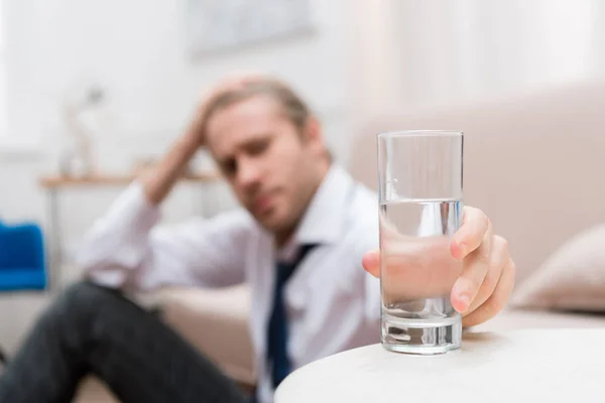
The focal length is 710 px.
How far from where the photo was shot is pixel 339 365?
50 centimetres

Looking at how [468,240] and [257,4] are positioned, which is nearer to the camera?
[468,240]

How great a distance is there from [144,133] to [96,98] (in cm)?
49

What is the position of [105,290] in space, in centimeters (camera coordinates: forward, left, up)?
(137, 38, -17)

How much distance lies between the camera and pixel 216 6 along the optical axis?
3.27 meters

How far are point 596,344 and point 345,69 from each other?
2426 millimetres

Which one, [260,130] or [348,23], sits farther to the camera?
[348,23]

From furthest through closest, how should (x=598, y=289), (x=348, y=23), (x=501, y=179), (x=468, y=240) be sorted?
1. (x=348, y=23)
2. (x=501, y=179)
3. (x=598, y=289)
4. (x=468, y=240)

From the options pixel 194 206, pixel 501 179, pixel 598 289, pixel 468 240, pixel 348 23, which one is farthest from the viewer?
pixel 194 206

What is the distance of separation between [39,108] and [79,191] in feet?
1.66

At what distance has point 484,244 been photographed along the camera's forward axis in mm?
542

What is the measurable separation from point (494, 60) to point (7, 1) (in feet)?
8.65

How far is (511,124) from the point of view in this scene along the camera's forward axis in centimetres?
161

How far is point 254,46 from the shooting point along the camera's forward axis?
3.20 metres

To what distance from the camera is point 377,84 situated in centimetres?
274

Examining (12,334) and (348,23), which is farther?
(12,334)

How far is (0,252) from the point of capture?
2.90 metres

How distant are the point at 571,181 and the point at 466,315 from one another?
1.01 meters

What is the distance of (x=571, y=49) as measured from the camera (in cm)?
224

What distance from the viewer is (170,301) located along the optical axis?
2266mm

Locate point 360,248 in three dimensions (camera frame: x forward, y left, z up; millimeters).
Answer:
(1184, -97, -79)

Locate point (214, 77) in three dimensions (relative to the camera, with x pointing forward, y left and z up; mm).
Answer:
(3371, 421, 594)

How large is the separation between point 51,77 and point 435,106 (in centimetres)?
257
